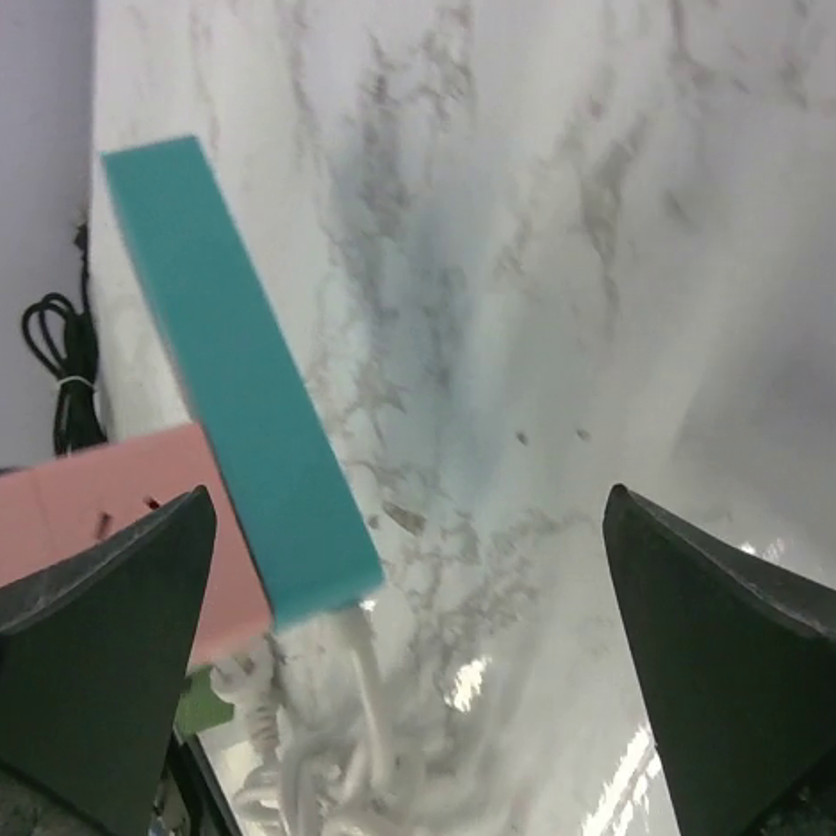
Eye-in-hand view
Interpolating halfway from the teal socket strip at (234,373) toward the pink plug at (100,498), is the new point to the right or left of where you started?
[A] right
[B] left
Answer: [B]
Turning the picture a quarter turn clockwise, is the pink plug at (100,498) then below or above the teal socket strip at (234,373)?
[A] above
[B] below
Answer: [A]
